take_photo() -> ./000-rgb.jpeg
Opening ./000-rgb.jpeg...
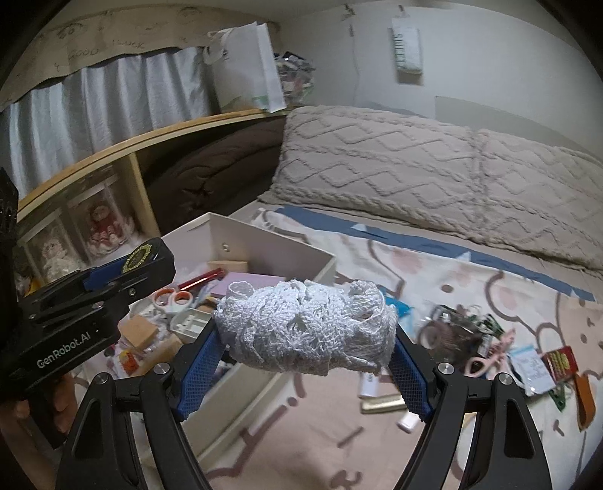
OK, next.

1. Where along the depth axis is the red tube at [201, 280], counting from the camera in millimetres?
346 mm.
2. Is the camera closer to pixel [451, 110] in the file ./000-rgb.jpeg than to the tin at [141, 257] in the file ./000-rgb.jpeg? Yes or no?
No.
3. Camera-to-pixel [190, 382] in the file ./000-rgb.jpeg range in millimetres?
67 mm.
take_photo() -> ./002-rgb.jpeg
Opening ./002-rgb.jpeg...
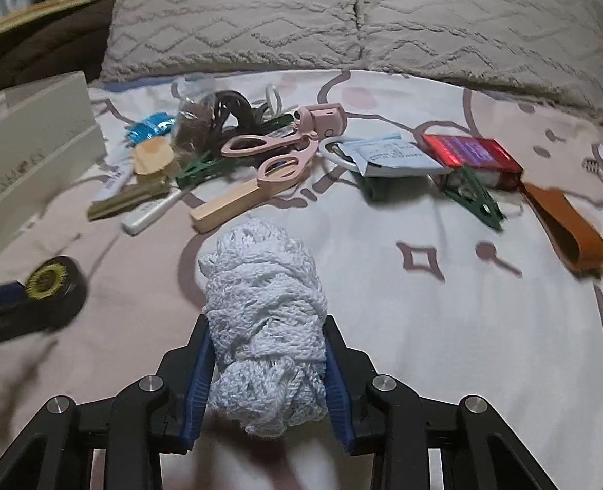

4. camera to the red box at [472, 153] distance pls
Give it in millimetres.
230 mm.
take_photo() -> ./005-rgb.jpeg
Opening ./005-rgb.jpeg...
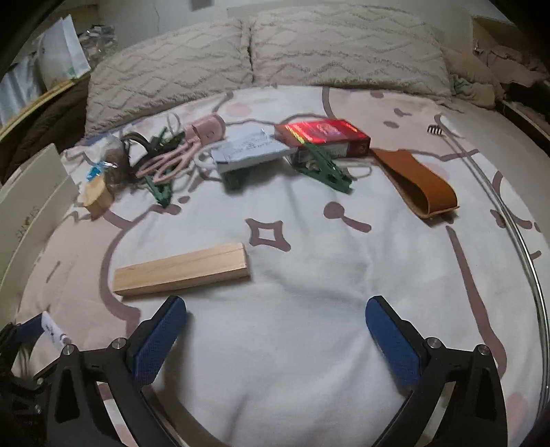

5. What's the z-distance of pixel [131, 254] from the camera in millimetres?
138 mm.
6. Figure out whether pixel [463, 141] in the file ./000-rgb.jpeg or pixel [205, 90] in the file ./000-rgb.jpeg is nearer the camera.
Pixel [463, 141] in the file ./000-rgb.jpeg.
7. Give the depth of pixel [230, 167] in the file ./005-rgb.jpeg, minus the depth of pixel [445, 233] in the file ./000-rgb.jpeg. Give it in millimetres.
-378 mm.
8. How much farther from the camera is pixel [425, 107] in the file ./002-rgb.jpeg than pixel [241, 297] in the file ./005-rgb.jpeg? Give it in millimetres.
218 mm.
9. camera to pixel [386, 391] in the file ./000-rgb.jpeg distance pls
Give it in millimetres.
235 mm.
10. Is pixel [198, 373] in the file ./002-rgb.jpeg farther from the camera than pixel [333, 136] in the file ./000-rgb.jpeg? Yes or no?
No.
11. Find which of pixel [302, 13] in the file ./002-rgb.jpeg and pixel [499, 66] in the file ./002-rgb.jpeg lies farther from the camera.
Pixel [302, 13] in the file ./002-rgb.jpeg.
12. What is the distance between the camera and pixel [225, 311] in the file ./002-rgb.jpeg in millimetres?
96 mm.
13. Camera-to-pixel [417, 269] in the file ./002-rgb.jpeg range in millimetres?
169 mm.
